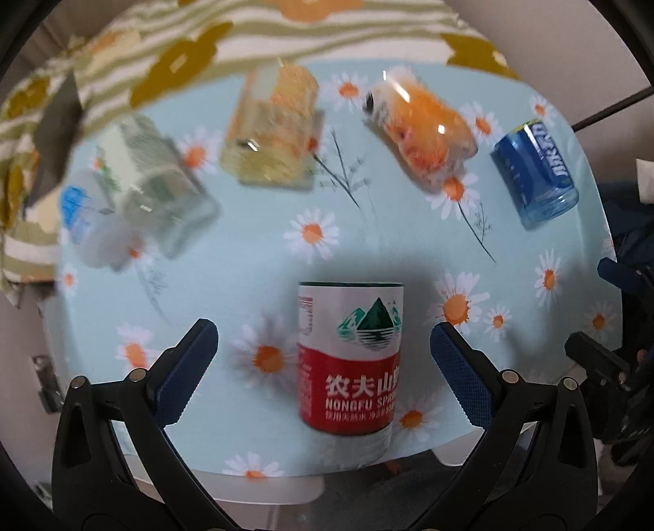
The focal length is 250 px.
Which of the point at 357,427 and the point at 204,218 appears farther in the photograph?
the point at 204,218

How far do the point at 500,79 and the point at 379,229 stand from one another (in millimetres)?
298

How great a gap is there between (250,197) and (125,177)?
9.9 cm

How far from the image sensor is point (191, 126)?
194 millimetres

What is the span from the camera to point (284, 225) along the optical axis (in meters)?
0.185

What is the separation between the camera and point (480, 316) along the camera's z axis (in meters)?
0.181

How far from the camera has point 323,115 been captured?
0.197 m

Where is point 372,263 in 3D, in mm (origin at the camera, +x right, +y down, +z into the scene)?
(35, 10, 184)

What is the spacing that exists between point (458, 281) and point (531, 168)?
12.3 cm

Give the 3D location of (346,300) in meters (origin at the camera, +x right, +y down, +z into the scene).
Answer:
(0.010, 0.024, 0.117)

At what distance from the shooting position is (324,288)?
12.0cm

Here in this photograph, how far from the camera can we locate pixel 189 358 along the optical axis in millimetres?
80

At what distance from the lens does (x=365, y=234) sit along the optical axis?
186 mm

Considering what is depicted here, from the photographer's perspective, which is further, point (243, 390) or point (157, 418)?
point (243, 390)

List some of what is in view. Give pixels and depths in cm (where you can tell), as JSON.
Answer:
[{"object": "white blue-labelled cup", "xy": [82, 221]}, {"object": "red-and-white Nongfu cup", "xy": [350, 360], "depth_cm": 11.4}]

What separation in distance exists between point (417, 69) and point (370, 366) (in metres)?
0.287

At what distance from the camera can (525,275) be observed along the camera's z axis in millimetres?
187

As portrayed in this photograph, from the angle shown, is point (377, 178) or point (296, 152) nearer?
point (296, 152)
